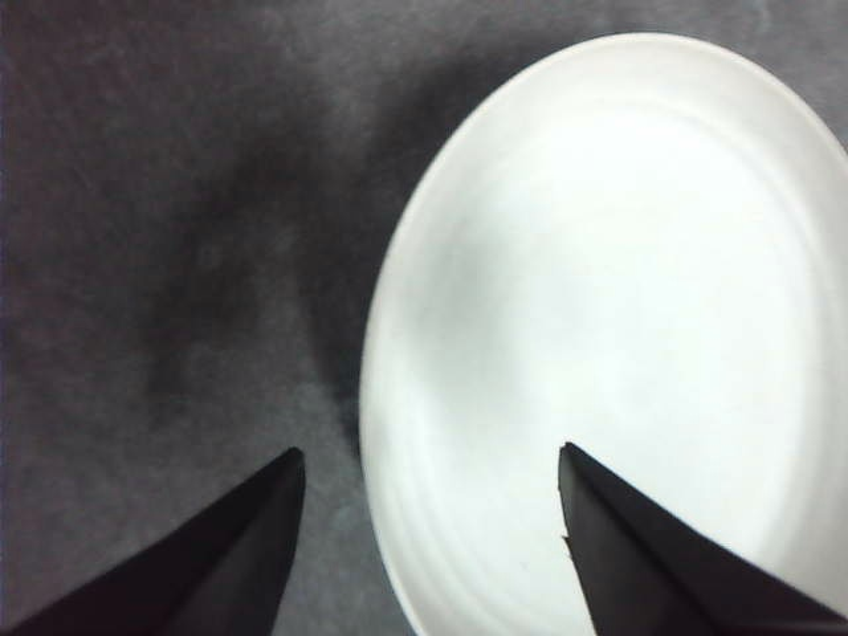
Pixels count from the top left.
tool tip to the white plate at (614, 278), in tool frame Answer: right 0.059 metres, up 0.013 metres and forward 0.087 metres
